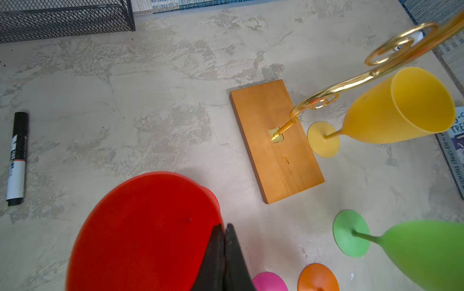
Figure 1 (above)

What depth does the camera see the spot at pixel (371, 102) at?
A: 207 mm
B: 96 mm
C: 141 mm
A

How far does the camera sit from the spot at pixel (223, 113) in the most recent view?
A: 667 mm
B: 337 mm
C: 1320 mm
B

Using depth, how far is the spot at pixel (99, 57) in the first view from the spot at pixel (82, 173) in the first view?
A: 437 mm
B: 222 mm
B

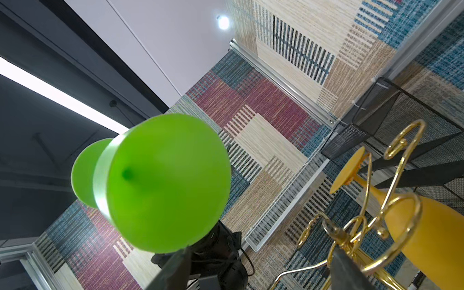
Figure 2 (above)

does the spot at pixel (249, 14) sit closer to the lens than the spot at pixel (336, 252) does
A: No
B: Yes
A

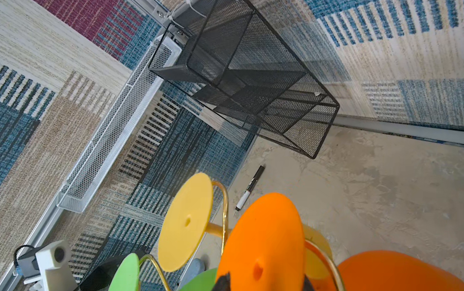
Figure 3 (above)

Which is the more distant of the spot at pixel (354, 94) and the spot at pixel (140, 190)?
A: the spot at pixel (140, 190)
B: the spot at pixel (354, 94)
A

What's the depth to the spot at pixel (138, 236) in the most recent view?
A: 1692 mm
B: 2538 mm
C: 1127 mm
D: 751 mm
D

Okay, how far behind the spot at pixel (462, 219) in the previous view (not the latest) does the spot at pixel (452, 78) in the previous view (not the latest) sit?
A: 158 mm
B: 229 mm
A

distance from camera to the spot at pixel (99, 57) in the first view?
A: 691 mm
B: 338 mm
B

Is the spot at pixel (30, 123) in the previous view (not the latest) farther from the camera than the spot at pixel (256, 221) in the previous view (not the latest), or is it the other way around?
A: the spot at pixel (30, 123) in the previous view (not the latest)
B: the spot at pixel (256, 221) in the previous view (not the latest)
A

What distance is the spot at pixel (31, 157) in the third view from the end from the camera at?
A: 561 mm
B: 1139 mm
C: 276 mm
C

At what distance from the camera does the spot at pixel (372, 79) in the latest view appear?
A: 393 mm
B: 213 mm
A

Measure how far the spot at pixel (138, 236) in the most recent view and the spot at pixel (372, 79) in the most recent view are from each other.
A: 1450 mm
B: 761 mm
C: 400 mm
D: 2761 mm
B

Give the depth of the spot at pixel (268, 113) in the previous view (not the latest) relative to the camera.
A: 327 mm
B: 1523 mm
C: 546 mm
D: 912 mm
D

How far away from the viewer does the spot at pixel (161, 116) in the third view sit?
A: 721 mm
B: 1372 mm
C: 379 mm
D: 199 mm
A

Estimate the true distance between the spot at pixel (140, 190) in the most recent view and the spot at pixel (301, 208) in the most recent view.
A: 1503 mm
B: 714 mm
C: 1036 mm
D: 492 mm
D

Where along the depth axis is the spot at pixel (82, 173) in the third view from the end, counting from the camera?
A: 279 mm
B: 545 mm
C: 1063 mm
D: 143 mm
A

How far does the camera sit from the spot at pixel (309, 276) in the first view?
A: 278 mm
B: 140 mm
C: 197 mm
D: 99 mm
A

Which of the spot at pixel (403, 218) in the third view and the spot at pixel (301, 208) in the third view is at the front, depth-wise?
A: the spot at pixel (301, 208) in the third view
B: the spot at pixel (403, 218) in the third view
B

